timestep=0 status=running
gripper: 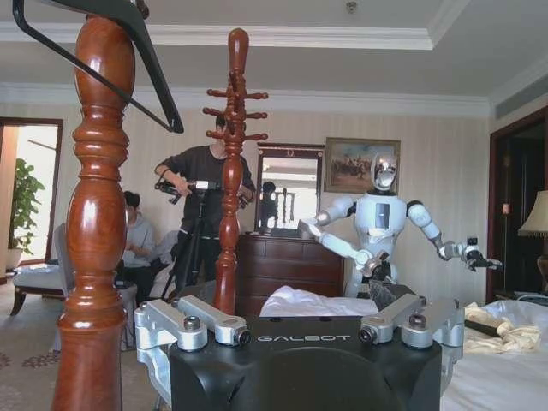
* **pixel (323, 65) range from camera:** 10.4 feet
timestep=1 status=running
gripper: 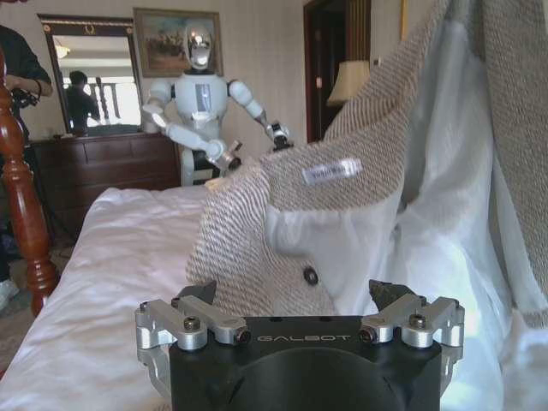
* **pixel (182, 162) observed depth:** 6.6 feet
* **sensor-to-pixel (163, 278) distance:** 2.4 feet
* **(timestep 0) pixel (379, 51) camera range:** 9.4 feet
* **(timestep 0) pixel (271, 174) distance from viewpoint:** 12.3 feet
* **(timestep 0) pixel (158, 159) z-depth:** 12.8 feet
